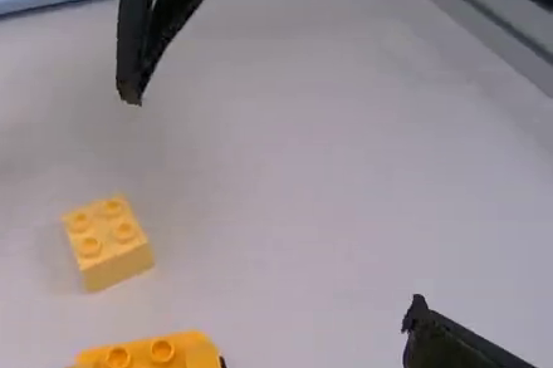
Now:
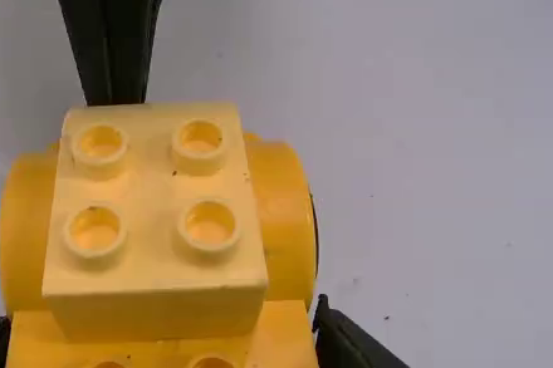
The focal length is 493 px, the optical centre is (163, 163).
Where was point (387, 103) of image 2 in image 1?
[281, 273]
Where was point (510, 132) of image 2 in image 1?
[361, 283]
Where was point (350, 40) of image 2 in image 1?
[256, 224]
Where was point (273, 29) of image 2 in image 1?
[204, 223]
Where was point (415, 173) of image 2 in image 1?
[298, 325]
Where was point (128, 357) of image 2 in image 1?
out of view
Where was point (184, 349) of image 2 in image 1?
out of view
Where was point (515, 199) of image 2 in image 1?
[362, 334]
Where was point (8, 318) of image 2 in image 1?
out of view
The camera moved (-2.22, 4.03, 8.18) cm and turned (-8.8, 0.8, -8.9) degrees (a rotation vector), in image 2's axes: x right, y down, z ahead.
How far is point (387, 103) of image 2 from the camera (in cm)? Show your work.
Match in image 1: (281, 273)
Lens distortion: small
Corrected for the turn = (281, 273) rotated by (8.8, -0.8, 8.9) degrees = (259, 211)
Shift in x = 259 - 387 = -128 px
Pixels from centre = 259 - 163 = 96 px
Depth = (focal length * move right - pixels from centre * move ahead) / shift = (493 * (-2.22) - 96 * 8.18) / (-128) = (-1094.46 - 785.28) / (-128) = -1879.74 / (-128) = 14.7 cm
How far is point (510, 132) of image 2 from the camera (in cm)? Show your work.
Match in image 1: (361, 283)
Lens distortion: too large to triangulate
Depth by eye: about 13.7 cm
